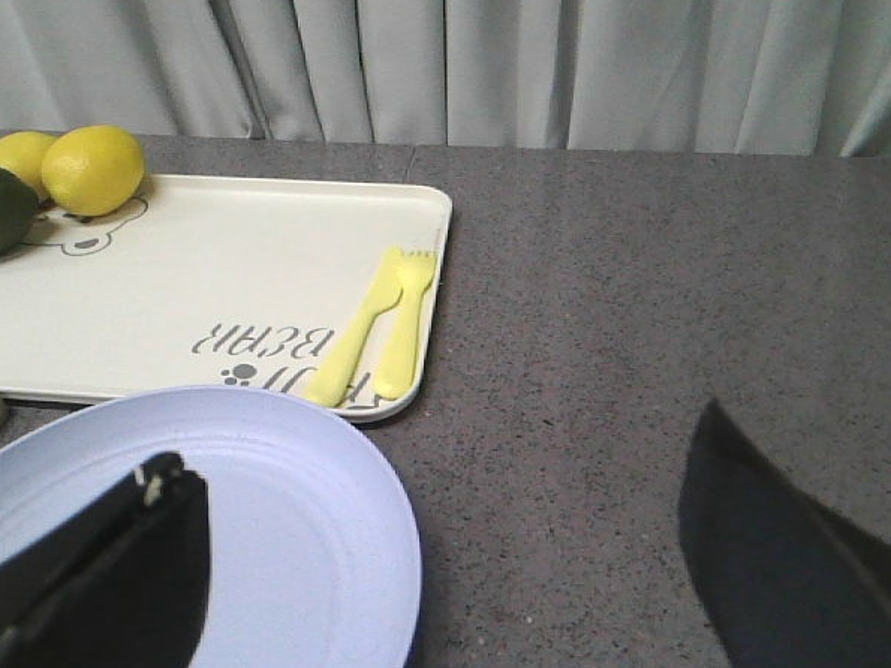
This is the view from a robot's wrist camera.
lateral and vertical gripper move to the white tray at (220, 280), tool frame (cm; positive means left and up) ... [+14.8, -9.9]
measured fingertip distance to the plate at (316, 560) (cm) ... 23.7
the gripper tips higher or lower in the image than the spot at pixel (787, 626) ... higher
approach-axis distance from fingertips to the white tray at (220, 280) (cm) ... 38.9
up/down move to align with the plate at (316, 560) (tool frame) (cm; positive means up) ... -15.6
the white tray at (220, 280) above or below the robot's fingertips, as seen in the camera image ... above
